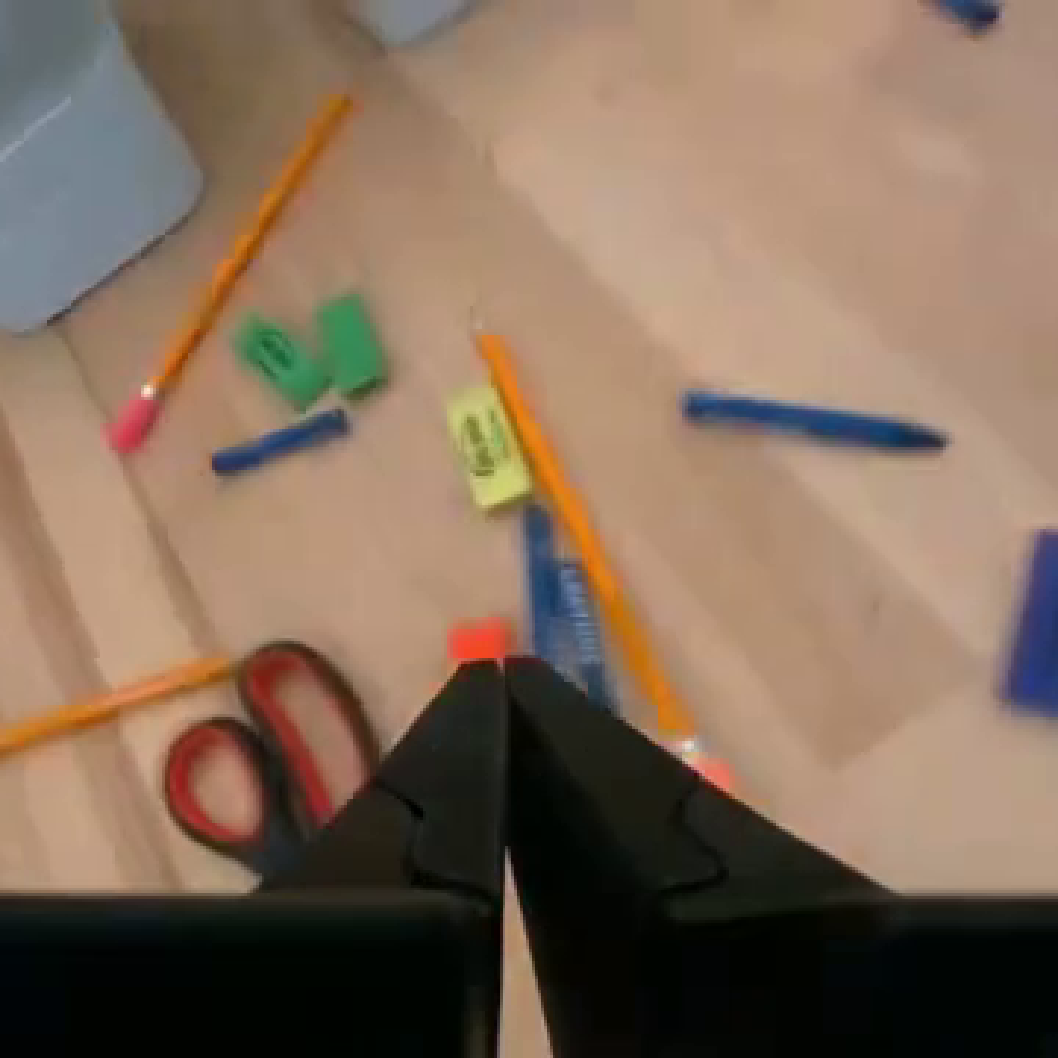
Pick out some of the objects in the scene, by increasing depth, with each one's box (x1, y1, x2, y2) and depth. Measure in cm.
1. orange pencil: [476, 332, 732, 788]; 28.1 cm
2. blue crayon: [558, 561, 620, 714]; 29.5 cm
3. blue crayon: [682, 391, 949, 453]; 29.9 cm
4. scissors: [162, 641, 379, 876]; 30.4 cm
5. yellow eraser: [447, 385, 532, 511]; 32.1 cm
6. blue crayon: [212, 409, 350, 476]; 35.3 cm
7. green eraser: [317, 294, 388, 397]; 36.0 cm
8. green eraser: [232, 317, 329, 411]; 37.9 cm
9. orange pencil: [106, 94, 353, 453]; 39.4 cm
10. red eraser: [106, 394, 159, 453]; 39.4 cm

